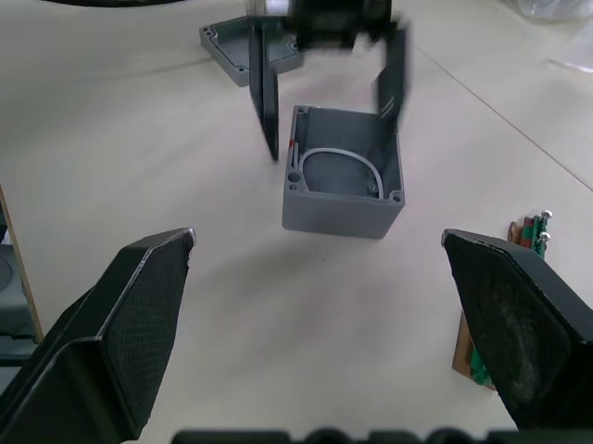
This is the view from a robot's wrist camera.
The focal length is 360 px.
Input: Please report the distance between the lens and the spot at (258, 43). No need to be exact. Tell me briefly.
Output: 198 mm.
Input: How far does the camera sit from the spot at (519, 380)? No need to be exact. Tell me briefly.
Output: Somewhere near 69 mm.
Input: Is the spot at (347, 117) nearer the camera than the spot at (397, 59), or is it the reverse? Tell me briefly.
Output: Pretty sure it's the spot at (397, 59).
